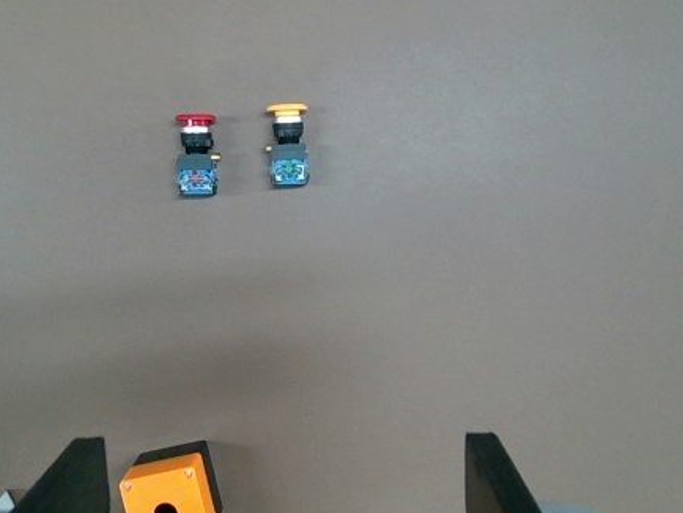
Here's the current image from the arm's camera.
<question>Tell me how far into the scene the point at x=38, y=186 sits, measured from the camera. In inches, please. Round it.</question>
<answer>23 inches</answer>
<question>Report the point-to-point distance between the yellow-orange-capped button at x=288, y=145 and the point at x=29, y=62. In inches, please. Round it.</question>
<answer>11 inches</answer>
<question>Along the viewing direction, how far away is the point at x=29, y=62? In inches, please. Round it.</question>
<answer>23 inches</answer>
